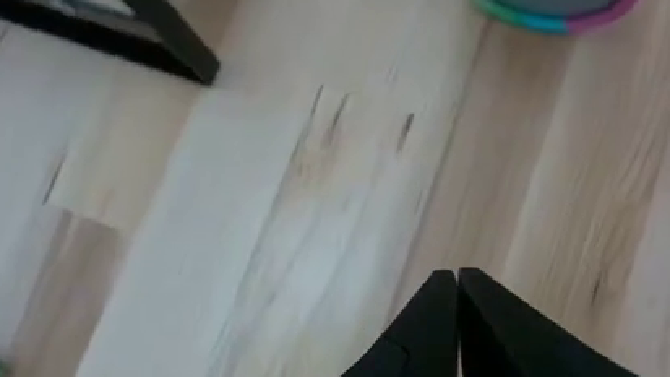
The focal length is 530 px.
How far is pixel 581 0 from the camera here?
0.563 ft

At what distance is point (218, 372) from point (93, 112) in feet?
0.366

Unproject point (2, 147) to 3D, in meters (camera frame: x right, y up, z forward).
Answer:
(-0.128, 0.016, 0.221)

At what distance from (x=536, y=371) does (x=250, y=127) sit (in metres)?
0.163

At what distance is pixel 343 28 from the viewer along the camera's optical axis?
21.0 centimetres

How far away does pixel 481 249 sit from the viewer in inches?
7.26

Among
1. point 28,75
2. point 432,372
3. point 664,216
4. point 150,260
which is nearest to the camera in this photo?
point 432,372

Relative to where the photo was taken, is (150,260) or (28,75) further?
(28,75)

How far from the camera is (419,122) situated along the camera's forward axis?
19.8cm

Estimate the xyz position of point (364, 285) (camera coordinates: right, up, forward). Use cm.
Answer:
(1.1, -3.5, 18.9)

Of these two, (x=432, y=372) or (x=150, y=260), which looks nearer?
(x=432, y=372)

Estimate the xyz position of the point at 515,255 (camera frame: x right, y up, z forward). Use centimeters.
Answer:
(6.5, -2.4, 18.2)

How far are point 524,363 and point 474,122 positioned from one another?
142 mm

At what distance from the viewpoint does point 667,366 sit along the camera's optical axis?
16.6 cm

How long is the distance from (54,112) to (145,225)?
6.0cm

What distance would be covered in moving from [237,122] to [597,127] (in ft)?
0.449

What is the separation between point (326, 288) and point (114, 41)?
12.9cm

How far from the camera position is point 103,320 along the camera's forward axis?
0.201 m

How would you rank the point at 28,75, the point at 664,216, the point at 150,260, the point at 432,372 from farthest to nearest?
the point at 28,75 → the point at 150,260 → the point at 664,216 → the point at 432,372

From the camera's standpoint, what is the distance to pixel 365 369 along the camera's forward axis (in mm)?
64

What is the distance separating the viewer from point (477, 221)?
0.187 meters

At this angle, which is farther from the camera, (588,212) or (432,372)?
(588,212)

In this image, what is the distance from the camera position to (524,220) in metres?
0.184
